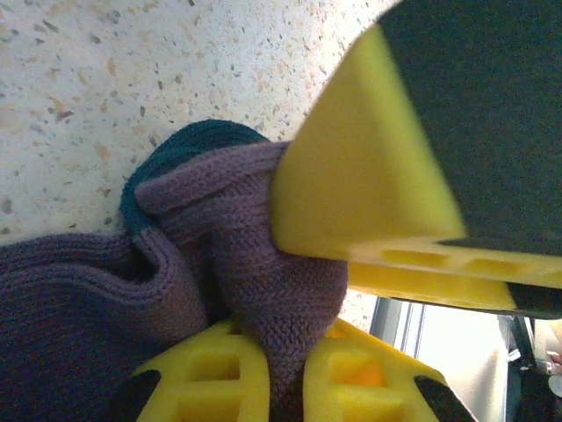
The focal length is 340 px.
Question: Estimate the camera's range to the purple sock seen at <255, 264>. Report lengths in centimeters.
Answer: Roughly 7 cm from the viewpoint.

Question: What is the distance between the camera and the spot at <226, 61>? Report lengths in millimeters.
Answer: Somewhere near 114 mm.

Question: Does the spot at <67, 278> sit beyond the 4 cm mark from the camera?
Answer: yes

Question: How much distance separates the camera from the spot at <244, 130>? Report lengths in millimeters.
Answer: It's about 103 mm away.

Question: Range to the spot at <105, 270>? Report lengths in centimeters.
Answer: That's 8 cm.

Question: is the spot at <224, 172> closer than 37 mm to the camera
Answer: no

